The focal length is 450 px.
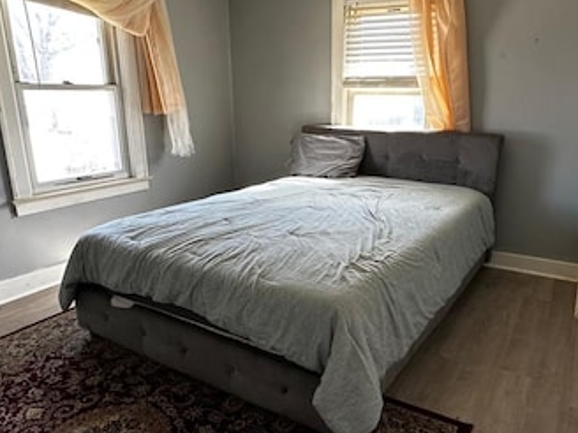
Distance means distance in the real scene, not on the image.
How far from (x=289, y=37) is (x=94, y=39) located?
1581 millimetres

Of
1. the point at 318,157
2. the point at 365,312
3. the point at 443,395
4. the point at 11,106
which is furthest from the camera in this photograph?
the point at 318,157

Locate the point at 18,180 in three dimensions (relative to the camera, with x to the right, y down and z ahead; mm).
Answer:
(-1688, -225, 3047)

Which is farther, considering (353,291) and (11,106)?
(11,106)

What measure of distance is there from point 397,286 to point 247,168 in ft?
10.2

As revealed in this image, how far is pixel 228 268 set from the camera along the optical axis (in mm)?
1849

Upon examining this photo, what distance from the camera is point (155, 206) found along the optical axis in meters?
4.04

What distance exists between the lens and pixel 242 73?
444cm

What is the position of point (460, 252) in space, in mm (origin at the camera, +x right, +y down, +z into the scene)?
(984, 206, 2473)

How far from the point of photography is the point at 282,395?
172cm

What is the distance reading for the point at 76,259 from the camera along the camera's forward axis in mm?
2351

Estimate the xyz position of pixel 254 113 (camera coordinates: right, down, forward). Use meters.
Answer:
(-0.30, -1.00, 4.47)

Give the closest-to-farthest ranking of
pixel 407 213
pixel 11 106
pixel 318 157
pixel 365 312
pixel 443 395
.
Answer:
pixel 365 312 < pixel 443 395 < pixel 407 213 < pixel 11 106 < pixel 318 157

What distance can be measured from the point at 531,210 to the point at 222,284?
252cm

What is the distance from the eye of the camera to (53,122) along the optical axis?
3.26 m

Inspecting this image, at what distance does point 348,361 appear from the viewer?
1.50m

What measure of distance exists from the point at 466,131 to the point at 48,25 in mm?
2964

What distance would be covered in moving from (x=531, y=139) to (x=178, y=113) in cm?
275

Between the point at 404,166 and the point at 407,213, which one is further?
the point at 404,166

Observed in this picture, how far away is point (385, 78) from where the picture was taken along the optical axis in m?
3.67

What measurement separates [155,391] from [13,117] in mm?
1997

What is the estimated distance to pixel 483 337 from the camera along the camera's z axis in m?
2.41

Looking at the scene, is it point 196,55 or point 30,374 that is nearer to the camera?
point 30,374
